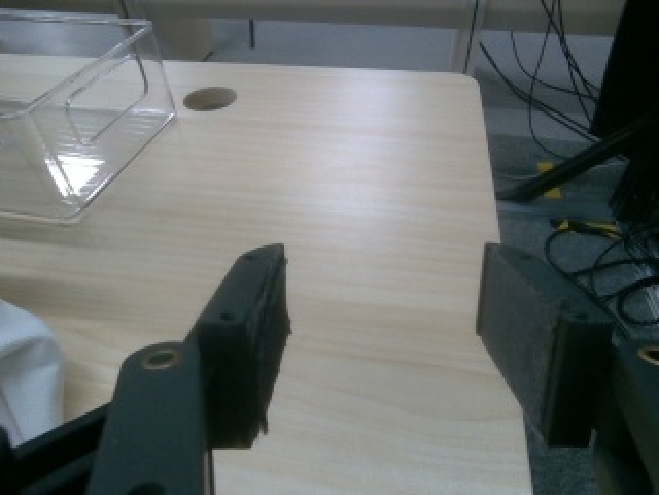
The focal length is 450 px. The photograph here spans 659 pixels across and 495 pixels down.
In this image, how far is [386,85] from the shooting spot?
43.2 cm

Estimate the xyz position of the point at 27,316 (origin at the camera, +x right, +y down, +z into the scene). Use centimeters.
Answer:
(-13.7, 3.2, 20.7)

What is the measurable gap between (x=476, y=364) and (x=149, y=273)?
189 millimetres

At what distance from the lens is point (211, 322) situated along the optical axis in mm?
71

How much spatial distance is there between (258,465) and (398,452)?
58 mm

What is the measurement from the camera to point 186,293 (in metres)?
0.254

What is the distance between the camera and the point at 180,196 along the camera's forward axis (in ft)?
1.041

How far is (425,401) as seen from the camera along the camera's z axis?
20.2 cm

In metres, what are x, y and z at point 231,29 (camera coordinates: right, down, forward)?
(-0.490, -1.090, 2.259)

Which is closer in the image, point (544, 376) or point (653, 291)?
point (544, 376)

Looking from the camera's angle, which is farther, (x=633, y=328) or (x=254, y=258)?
(x=633, y=328)

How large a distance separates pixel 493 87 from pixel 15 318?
1.900 m

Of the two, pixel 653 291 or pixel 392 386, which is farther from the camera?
pixel 653 291

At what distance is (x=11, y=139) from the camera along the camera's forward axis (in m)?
0.257

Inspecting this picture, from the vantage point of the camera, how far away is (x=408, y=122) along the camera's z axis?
0.381 m

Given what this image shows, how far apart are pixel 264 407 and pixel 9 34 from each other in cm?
46.0

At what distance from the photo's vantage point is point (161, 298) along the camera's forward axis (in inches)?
9.94

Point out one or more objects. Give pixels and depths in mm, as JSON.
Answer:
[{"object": "tabletop", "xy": [361, 176], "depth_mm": 327}]
